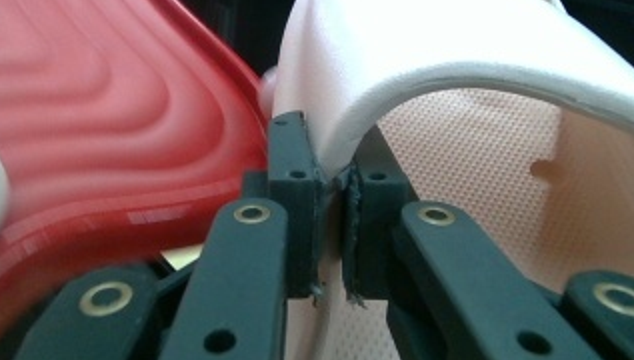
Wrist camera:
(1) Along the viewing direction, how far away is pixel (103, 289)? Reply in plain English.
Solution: Approximately 0.060 m.
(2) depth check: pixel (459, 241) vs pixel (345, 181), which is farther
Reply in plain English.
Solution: pixel (345, 181)
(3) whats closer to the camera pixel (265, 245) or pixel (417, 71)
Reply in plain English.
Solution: The nearer one is pixel (265, 245).
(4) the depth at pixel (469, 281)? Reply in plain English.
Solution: Somewhere near 0.063 m.
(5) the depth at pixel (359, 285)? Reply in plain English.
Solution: 0.093 m or so.
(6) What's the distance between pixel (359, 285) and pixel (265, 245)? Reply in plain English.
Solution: 0.031 m or so.
